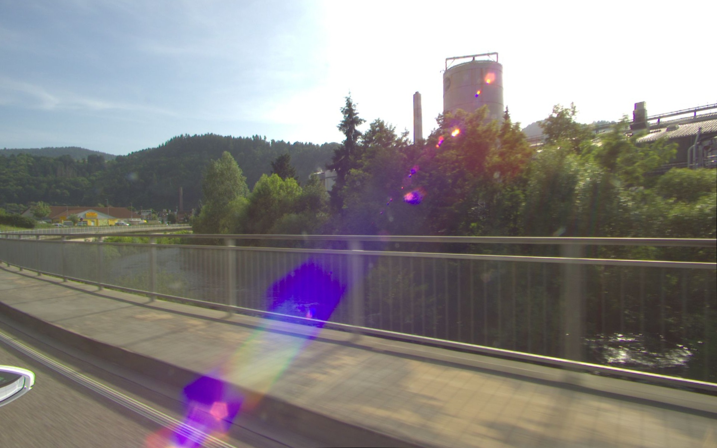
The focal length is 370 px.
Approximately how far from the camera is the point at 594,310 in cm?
1982

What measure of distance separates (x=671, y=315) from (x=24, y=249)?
1101 inches

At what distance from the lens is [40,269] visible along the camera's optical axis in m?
10.7

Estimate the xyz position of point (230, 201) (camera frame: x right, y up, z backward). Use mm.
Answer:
(-17968, 3891, -51326)

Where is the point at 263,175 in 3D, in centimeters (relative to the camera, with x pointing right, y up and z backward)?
(-1202, 664, -4594)

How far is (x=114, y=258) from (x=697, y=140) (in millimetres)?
61521

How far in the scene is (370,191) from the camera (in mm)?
27074

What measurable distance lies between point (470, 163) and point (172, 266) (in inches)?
776

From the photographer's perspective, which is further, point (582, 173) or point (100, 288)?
point (582, 173)

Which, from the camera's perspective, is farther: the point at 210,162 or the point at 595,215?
the point at 210,162

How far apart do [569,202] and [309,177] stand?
4107cm

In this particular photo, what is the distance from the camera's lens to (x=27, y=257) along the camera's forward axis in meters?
11.6

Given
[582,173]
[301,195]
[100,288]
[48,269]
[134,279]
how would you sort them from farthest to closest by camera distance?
[301,195], [582,173], [48,269], [100,288], [134,279]

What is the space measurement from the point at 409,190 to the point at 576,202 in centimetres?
997

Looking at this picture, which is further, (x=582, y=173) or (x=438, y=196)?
(x=438, y=196)

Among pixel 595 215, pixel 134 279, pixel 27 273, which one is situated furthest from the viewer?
pixel 595 215

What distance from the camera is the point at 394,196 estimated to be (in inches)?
1087

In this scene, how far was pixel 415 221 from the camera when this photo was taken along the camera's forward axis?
26.4 m

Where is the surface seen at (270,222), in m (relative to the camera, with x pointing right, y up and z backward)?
(-9.71, 0.85, -40.17)

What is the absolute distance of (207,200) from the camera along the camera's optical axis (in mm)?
52221

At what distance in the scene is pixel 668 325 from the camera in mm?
16999

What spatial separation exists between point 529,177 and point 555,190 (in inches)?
180

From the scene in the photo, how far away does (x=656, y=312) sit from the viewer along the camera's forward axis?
1825cm
